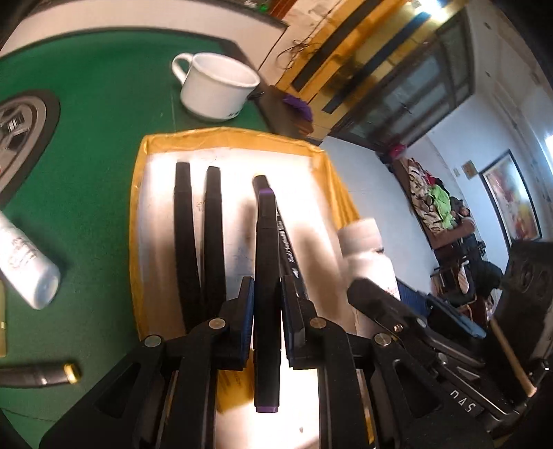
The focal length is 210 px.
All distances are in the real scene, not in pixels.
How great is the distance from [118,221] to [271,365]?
0.141 m

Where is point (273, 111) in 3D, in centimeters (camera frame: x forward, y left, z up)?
(30.8, -1.3, 18.7)

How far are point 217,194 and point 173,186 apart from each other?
1.41 inches

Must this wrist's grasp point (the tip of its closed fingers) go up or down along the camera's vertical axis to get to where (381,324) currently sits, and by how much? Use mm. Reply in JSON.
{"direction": "down", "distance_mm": 18}

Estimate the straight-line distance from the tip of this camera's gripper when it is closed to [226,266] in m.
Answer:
0.038

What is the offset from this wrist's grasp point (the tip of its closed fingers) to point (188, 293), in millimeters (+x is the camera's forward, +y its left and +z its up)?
(-6, 48, -7)

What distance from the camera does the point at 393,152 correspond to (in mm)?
3050

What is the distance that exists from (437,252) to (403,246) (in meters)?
1.336

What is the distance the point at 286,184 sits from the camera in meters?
0.213

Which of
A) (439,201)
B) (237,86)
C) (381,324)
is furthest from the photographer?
(439,201)

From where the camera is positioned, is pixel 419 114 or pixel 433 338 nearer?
pixel 433 338

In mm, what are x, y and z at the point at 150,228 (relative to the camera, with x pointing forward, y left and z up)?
(136, 82, -1)

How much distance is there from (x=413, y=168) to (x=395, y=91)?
62.43 inches

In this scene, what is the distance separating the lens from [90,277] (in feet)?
0.343

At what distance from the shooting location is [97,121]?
14.9 centimetres

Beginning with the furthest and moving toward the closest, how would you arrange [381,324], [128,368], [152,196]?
[152,196], [381,324], [128,368]

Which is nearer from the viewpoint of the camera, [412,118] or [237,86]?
[237,86]

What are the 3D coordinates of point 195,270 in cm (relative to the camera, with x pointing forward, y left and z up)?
(13.3, 4.6, -2.8)

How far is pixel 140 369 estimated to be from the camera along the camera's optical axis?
48 mm

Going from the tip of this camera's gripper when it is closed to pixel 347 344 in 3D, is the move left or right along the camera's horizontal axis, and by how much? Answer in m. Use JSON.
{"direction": "right", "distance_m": 0.029}

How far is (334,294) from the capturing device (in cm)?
18.8

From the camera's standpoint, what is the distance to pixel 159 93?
0.685 feet

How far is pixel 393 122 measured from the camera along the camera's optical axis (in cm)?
241.8

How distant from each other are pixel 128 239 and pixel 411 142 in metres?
4.396

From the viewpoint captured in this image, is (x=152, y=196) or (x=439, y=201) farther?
(x=439, y=201)

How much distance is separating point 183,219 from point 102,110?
0.569ft

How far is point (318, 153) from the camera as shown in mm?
214
